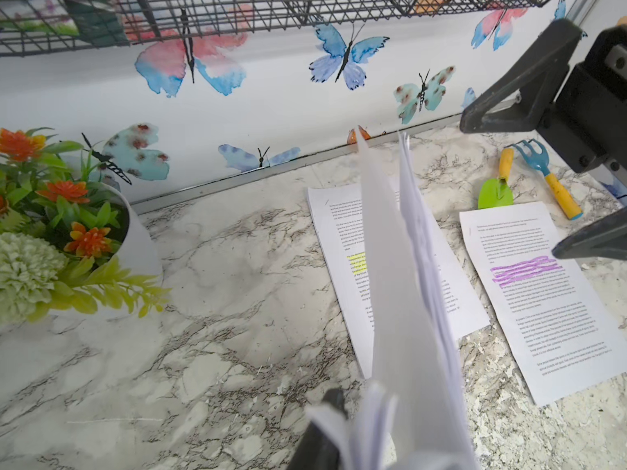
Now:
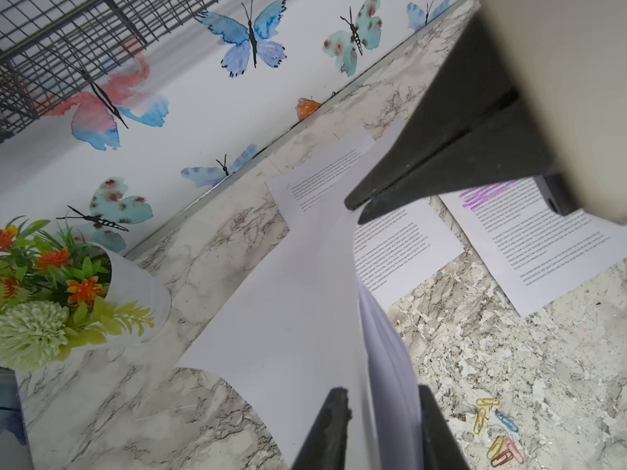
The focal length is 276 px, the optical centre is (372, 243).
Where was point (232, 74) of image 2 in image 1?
[313, 79]
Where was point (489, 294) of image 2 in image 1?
[508, 374]
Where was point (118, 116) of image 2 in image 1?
[191, 67]
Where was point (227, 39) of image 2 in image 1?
[326, 47]
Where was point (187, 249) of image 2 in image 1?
[198, 228]
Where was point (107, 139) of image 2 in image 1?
[167, 85]
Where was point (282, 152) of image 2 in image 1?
[326, 167]
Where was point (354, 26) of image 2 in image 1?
[425, 86]
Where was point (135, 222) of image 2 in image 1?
[144, 177]
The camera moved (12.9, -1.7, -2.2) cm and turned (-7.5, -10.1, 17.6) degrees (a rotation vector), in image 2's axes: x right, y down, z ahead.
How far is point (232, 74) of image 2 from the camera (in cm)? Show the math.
In image 1: (313, 79)
Lens distortion: small, but non-square pixels can throw off triangulation
Depth ~ 44.5 cm
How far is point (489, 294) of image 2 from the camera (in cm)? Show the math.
In image 1: (508, 374)
Lens distortion: small, but non-square pixels can throw off triangulation
Depth ~ 39.1 cm
